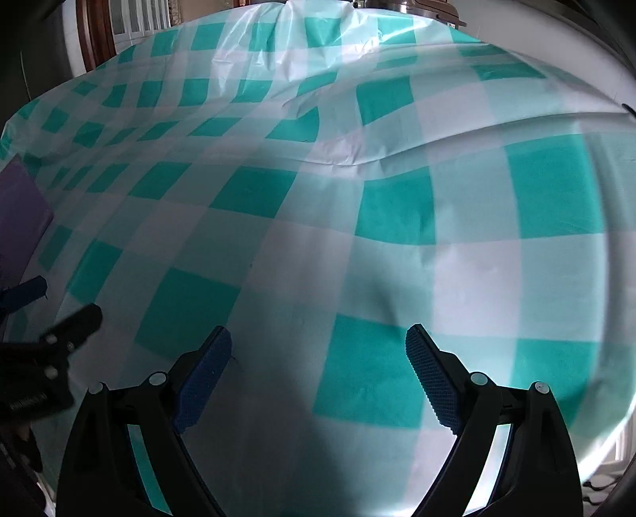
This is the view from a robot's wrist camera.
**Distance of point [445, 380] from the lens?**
2.8 inches

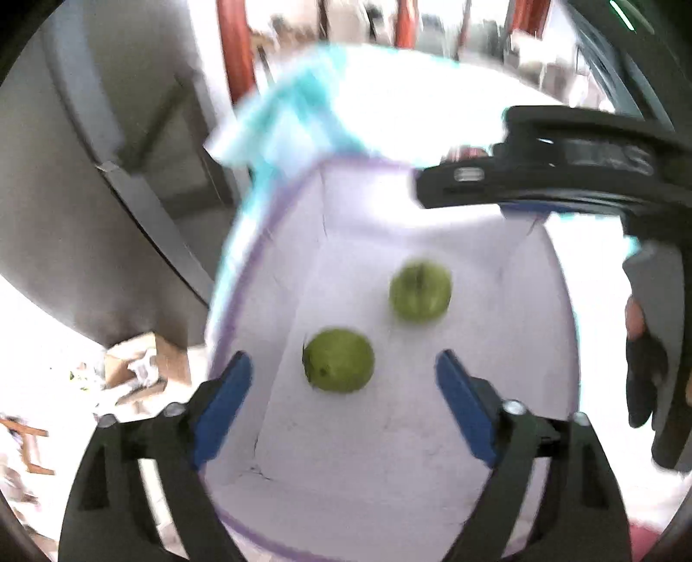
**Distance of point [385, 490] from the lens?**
7.4 inches

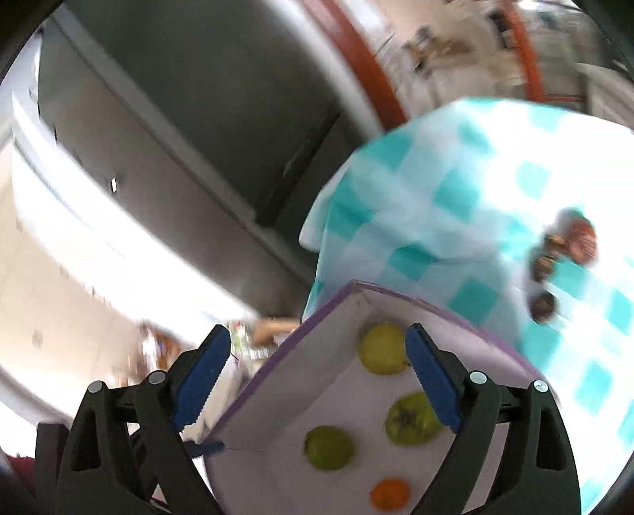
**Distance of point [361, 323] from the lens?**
12.2 inches

